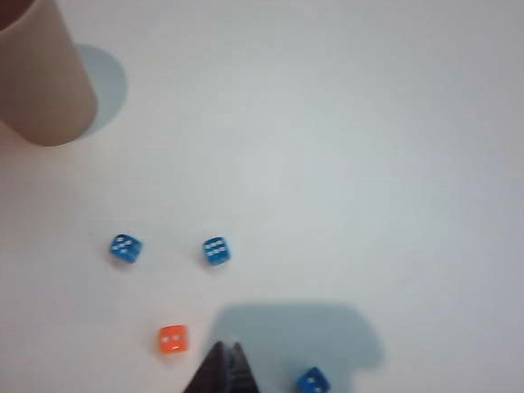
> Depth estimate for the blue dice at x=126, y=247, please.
0.215 m
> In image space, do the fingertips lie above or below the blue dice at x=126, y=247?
below
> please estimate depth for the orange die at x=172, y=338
0.196 m
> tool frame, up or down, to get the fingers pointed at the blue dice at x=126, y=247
down
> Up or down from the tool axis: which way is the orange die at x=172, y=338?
down
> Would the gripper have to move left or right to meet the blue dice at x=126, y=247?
left
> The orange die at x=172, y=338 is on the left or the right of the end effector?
left
